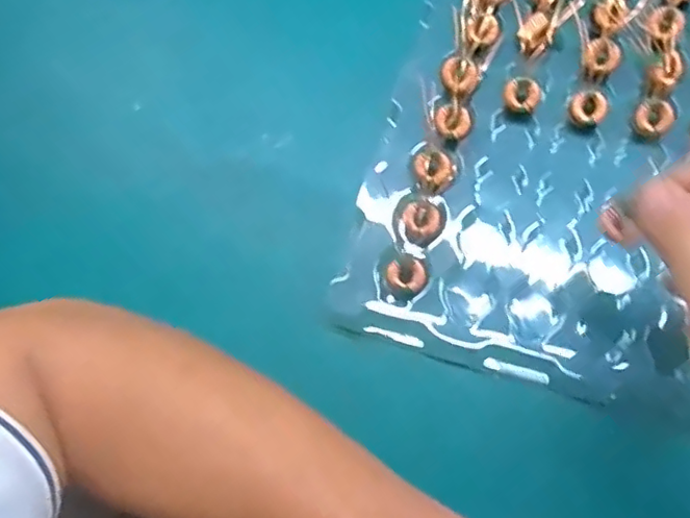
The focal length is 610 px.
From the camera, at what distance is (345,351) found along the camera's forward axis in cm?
34.5

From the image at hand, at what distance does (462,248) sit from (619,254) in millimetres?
87

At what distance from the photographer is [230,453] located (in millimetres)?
280

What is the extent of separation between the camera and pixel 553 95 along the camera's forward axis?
345 mm

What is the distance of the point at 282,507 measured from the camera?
0.889 feet

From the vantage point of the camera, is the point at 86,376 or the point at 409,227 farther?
the point at 409,227

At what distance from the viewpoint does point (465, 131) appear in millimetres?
351

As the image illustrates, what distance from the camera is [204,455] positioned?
0.914 feet

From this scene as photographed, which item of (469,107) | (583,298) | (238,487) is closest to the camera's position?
(238,487)

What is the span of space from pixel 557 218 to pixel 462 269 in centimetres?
6.3

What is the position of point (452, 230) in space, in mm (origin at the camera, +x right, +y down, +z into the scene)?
(62, -16, 336)

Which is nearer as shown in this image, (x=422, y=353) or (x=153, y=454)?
(x=153, y=454)

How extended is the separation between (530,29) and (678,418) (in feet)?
0.770

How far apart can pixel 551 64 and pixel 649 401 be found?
0.661 ft

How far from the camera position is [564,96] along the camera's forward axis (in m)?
0.344

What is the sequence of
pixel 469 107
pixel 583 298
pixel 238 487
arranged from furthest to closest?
pixel 469 107 > pixel 583 298 > pixel 238 487

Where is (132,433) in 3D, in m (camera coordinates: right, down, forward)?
(-0.090, 0.076, 0.279)

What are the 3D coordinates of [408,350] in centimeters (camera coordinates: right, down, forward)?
(3.7, 5.1, 33.3)

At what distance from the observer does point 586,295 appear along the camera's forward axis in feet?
1.040

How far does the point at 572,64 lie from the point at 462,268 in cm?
14.0

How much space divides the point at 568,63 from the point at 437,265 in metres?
0.145

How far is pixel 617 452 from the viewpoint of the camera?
302mm

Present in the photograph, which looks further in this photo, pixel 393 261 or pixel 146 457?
pixel 393 261
